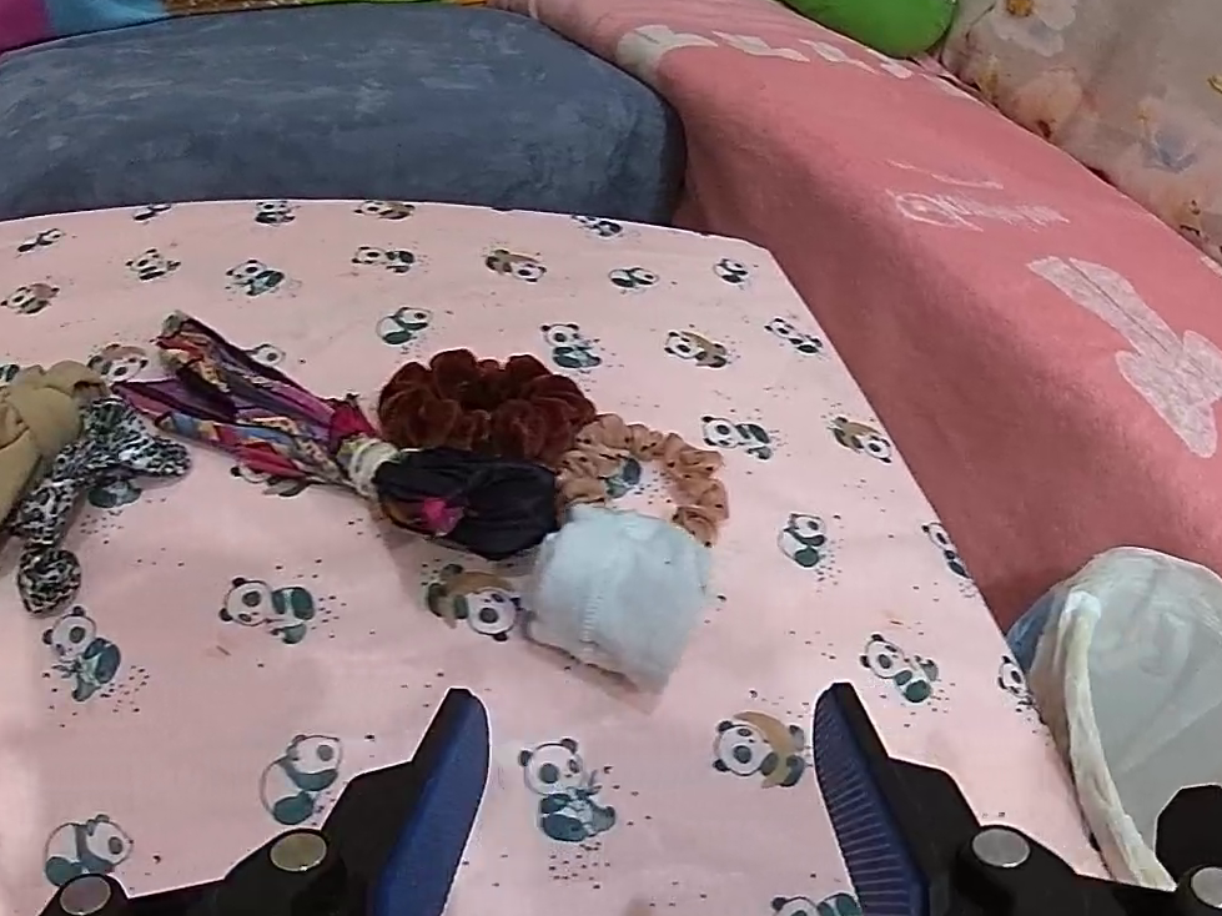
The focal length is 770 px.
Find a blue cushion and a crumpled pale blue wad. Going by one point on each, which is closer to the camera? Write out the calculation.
Blue cushion: pixel (296, 115), depth ≈ 54.1 cm
Crumpled pale blue wad: pixel (620, 598), depth ≈ 24.8 cm
Compare the depths: 24.8 < 54.1
Closer to the camera: crumpled pale blue wad
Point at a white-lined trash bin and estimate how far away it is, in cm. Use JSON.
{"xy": [1182, 689], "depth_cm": 42.0}
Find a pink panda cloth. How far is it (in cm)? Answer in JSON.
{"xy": [146, 814], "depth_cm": 18.9}
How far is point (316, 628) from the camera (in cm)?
25.0
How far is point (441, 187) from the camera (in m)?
0.65
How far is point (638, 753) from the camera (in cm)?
25.2
